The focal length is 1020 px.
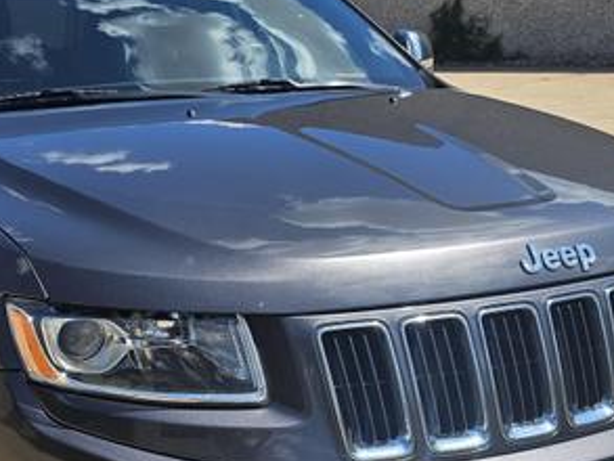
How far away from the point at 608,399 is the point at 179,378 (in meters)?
0.84

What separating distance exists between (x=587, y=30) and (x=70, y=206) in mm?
18731

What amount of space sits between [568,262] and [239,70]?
1531 millimetres

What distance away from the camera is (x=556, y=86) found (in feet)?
52.5

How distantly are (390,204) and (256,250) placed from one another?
36 centimetres

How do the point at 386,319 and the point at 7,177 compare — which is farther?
the point at 7,177

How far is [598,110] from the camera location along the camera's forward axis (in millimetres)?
12874

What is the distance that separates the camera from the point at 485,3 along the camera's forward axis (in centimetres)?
2058

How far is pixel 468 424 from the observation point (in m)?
1.81

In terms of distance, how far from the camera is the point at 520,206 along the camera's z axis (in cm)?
207

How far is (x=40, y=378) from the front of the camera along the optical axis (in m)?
1.72

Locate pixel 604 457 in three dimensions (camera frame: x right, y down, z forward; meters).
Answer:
(0.55, 0.42, 1.90)

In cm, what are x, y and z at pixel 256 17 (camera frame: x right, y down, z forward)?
(-17, -71, 347)

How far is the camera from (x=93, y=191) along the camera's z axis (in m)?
2.04

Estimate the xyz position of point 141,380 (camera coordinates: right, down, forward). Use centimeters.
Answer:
(-29, 26, 172)

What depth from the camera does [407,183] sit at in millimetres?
2164

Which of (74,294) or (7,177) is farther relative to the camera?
(7,177)

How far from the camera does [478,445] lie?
1.80 m

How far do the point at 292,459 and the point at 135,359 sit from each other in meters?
0.32

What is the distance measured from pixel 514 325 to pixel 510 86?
1491 centimetres
